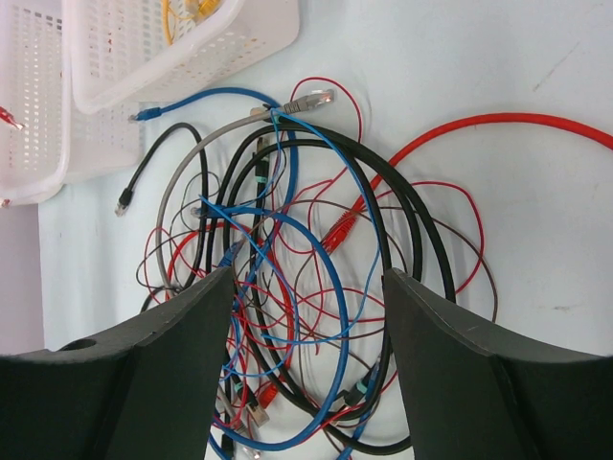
Left/right offset of the white perforated plastic basket at x=124, y=59 with respect to the end effector (centimeters)?
Answer: Roughly 20.7 cm to the left for the white perforated plastic basket at x=124, y=59.
Ignoring left-right and up-down, how far ahead of the fingers along the gripper's axis is the white perforated plastic basket at x=124, y=59 (centimeters)?
Answer: 33.2 cm along the approach axis.
